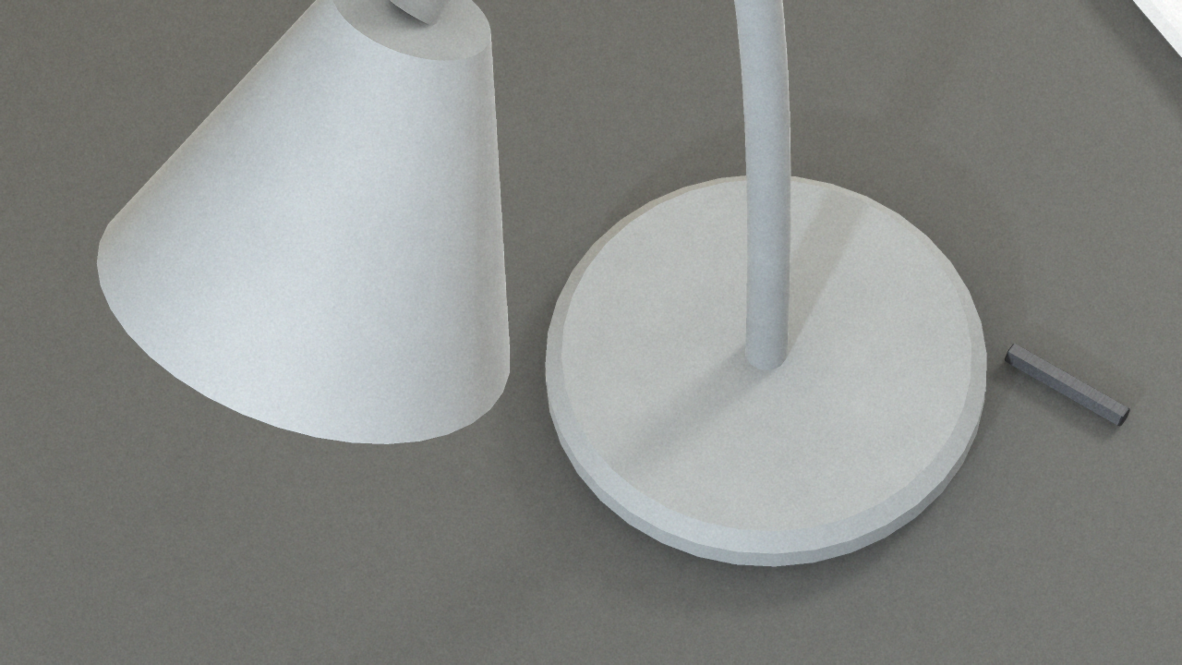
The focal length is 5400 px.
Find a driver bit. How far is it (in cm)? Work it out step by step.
Pixel: (1067, 384)
Endpoints: (1007, 351), (1125, 418)
Size in pixels = √((1125 − 1007)² + (418 − 351)²) = 136 px
True size ≈ 4.3 cm
Distance = focal length × true size ÷ size in pixels = 5400 × 4.3 ÷ 136 = 170.7 cm
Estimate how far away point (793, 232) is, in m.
1.683
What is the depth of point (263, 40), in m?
1.743
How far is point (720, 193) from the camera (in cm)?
169.0
